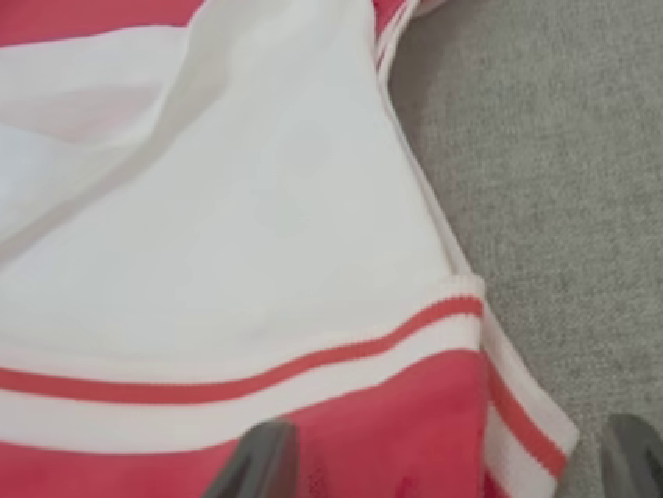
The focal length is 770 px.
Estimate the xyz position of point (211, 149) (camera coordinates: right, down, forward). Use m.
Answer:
(-0.026, -0.022, 0.190)

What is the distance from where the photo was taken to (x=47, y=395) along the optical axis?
155mm

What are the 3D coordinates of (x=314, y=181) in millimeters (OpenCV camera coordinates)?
(-3, -14, 170)

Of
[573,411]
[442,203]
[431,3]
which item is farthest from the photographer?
[431,3]

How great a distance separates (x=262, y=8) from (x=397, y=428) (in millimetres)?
133

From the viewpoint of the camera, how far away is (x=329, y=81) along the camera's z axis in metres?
0.187

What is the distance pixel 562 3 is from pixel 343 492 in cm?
14.0

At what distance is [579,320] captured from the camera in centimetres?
13.3

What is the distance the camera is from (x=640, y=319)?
0.423 feet

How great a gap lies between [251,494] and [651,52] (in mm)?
136

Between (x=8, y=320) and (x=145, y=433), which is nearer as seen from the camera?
(x=145, y=433)

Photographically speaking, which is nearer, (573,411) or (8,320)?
(573,411)

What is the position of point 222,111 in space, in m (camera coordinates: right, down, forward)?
(-0.024, -0.031, 0.197)

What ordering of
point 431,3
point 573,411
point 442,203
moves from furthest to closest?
point 431,3, point 442,203, point 573,411

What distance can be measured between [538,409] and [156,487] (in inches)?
2.65

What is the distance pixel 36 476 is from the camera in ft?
0.477

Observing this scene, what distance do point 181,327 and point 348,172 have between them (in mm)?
46

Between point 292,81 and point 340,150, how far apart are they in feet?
0.096

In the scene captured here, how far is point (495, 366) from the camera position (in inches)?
5.01

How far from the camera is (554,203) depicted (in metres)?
0.153

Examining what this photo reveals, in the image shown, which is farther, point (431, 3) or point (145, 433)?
point (431, 3)

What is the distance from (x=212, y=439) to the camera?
5.39 inches

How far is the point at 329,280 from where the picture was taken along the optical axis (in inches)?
5.95
